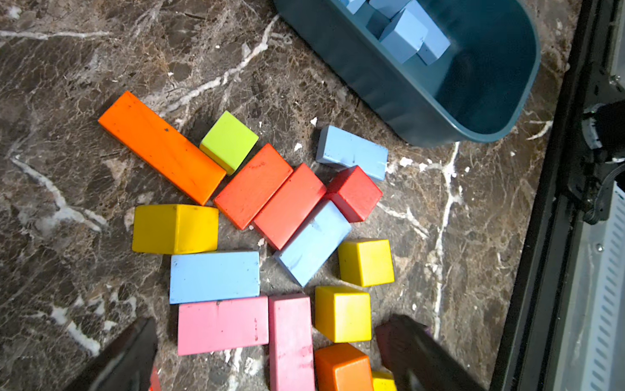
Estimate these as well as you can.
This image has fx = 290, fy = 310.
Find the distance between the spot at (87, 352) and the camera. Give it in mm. 166 mm
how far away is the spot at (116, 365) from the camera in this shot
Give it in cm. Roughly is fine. 7 cm
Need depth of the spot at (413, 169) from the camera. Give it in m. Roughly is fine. 0.30 m
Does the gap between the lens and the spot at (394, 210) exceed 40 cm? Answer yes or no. no
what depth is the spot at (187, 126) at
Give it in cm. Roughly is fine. 20 cm
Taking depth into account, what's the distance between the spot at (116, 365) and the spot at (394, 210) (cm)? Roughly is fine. 24 cm
